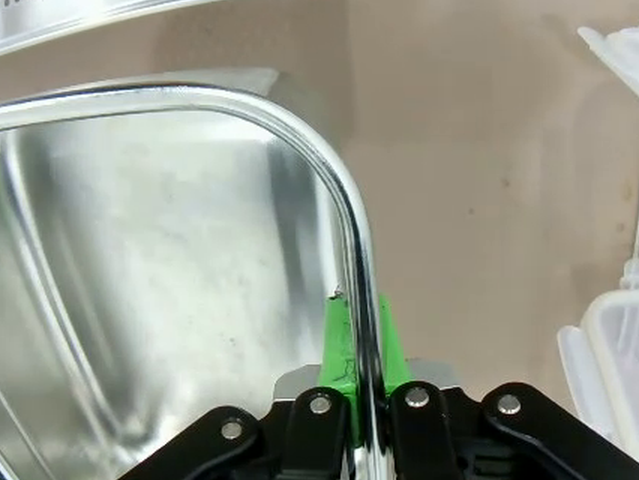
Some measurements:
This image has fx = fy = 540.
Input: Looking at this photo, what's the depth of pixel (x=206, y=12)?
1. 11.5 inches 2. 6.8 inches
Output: 1
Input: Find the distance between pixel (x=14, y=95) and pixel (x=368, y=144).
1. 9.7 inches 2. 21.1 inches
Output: 1
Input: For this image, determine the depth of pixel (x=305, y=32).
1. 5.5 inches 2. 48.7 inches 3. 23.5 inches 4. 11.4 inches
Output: 4
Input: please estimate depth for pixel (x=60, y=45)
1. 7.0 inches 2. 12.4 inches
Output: 2
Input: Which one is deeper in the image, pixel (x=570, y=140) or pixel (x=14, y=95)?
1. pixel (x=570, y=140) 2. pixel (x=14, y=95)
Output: 2
